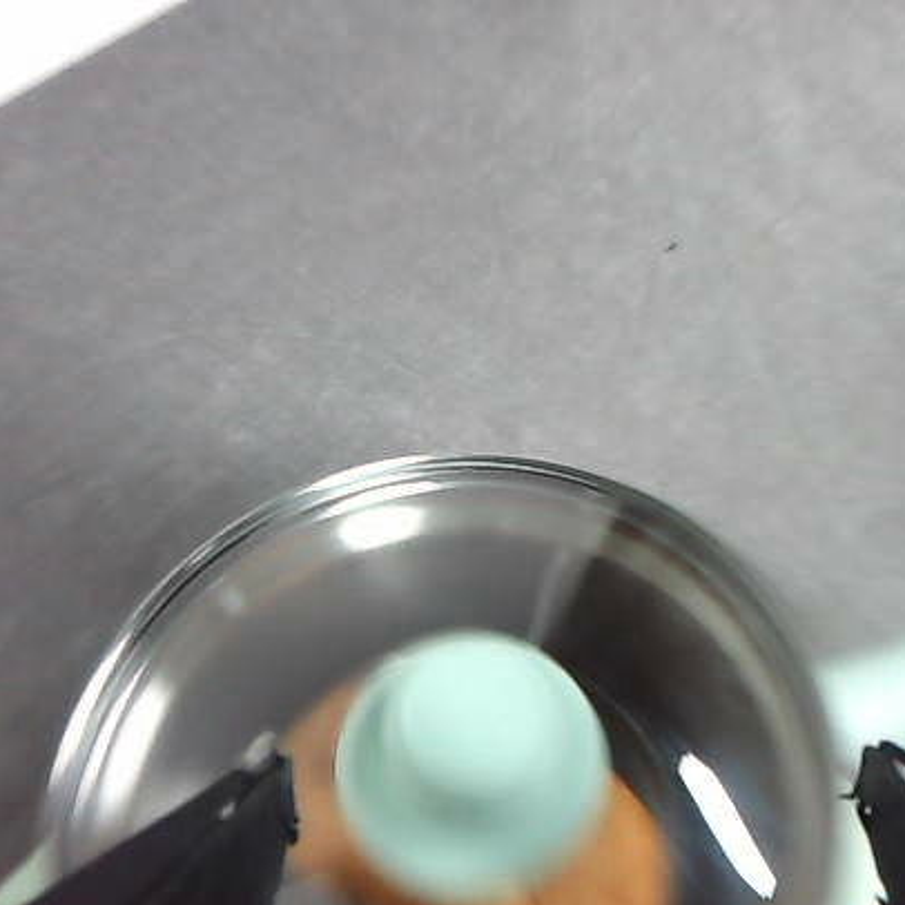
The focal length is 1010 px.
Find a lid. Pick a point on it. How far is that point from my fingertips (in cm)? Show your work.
Where the fingertips would meet: at (586, 778), depth ≈ 12.3 cm
Lid: at (629, 874), depth ≈ 20.9 cm
Ahead = object depth − fingertip depth = 20.9 − 12.3 = 8.6 cm
Right of the fingertips ≈ 1.0 cm
Down from the fingertips ≈ 4.0 cm
Total distance = √(ahead² + right² + down²) = √(8.6² + 1.0² + 4.0²) = 9.5 cm
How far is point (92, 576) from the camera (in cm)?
36.9
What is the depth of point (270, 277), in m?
0.443
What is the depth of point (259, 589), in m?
0.230
